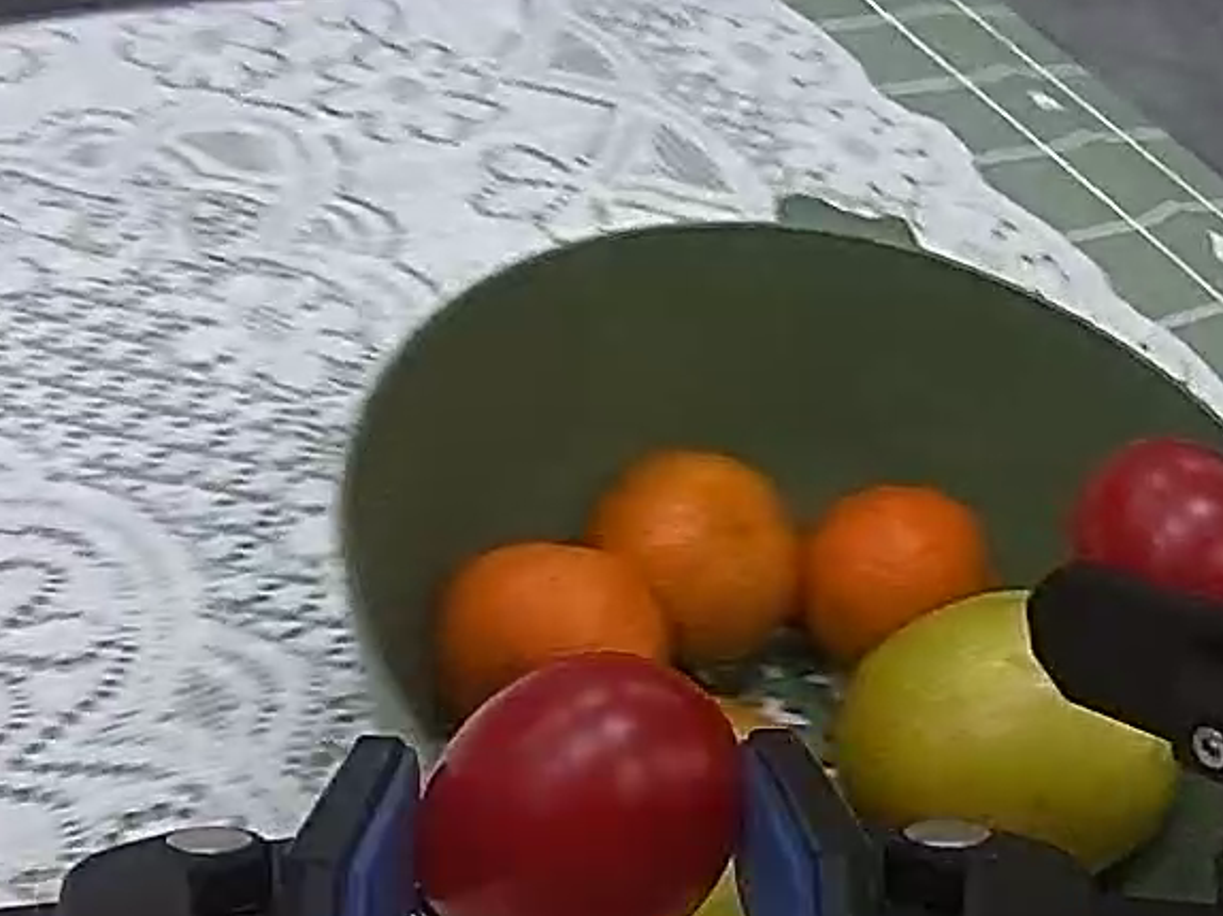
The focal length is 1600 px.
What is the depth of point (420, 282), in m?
0.443
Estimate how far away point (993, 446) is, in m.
0.355
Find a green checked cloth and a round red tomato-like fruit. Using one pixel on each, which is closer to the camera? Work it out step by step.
Green checked cloth: at (1181, 246), depth ~ 54.1 cm
Round red tomato-like fruit: at (578, 812), depth ~ 13.9 cm
Depths: 13.9 < 54.1
Closer: round red tomato-like fruit
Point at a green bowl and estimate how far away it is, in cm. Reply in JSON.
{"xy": [838, 361], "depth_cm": 35.6}
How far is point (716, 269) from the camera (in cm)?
34.4
